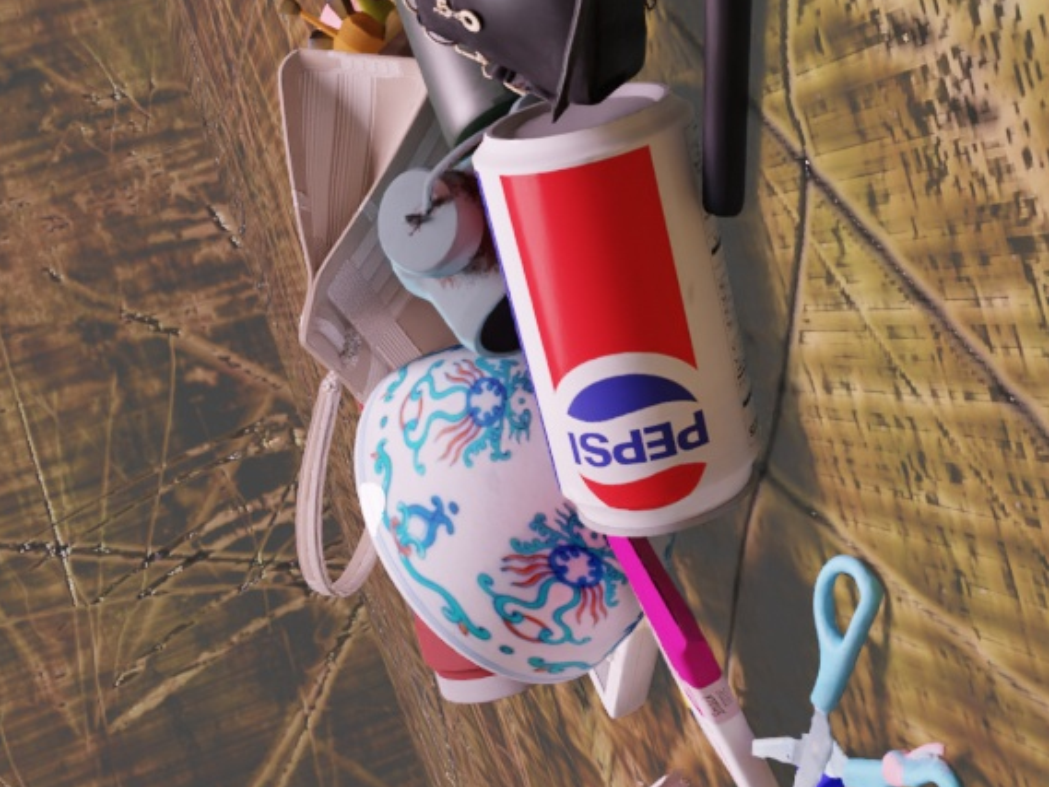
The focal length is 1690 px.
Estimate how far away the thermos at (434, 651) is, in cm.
103.6
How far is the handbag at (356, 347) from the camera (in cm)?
71.2
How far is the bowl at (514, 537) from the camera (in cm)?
65.9
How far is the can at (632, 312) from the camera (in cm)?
54.3
